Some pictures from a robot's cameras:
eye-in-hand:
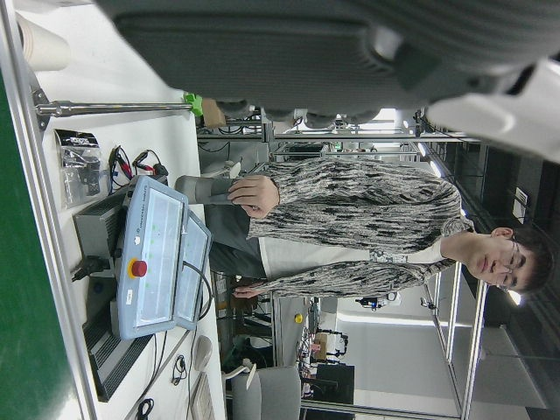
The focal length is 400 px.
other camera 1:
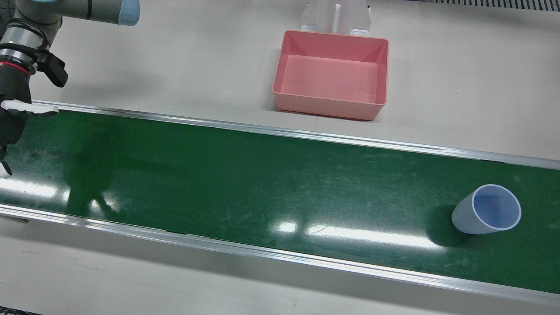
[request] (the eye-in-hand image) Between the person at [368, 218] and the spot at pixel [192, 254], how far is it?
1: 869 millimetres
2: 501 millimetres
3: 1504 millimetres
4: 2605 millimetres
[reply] 2
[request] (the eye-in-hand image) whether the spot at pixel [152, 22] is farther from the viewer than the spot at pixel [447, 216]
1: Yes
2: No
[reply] 2
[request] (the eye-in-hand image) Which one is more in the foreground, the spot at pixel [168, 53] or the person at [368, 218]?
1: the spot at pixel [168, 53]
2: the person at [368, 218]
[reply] 1
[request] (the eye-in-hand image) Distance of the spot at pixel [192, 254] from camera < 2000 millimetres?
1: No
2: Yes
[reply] 2
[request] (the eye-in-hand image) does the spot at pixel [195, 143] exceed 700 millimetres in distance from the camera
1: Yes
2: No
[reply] 1
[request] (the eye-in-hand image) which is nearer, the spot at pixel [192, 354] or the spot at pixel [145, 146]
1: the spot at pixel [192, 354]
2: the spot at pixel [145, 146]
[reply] 2
